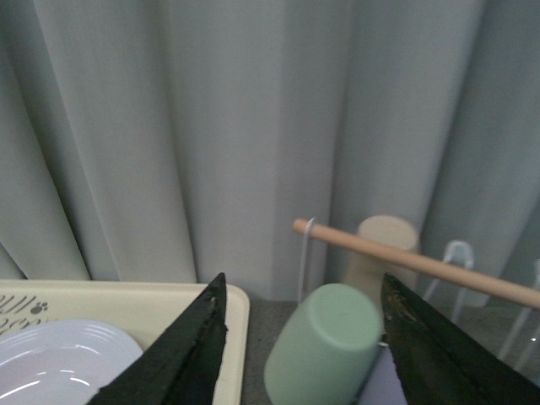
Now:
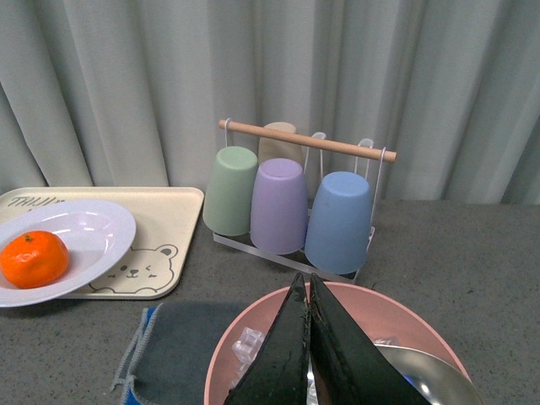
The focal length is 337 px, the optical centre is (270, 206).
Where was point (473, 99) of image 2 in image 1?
out of view
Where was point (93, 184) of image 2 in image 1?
[89, 276]
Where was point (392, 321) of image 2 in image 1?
out of view
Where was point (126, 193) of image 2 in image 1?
[132, 293]
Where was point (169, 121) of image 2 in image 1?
[198, 201]
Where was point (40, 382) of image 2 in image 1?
out of view
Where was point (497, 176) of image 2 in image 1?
out of view
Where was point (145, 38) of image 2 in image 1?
[166, 79]
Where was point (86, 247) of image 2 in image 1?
out of view
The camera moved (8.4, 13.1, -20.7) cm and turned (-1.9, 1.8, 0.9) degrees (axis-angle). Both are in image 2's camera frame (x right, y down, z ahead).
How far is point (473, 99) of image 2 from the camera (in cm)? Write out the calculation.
Same point in image 1: out of view, so can't triangulate
Depth ≈ 56.2 cm
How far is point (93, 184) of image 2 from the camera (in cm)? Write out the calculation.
Same point in image 1: (89, 276)
Lens distortion: small
Corrected for the turn = (89, 276) rotated by (1.9, -1.8, -0.9) degrees = (77, 268)
Disparity in y = 268 - 184 = 84 px
Pixels from centre = 268 - 206 = 62 px
Depth = (focal length * move down - pixels from centre * move ahead) / disparity = (337 * 13.1 - 62 * (-20.7)) / 84 = (4414.7 - (-1283.4)) / 84 = 5698.1 / 84 = 67.8 cm
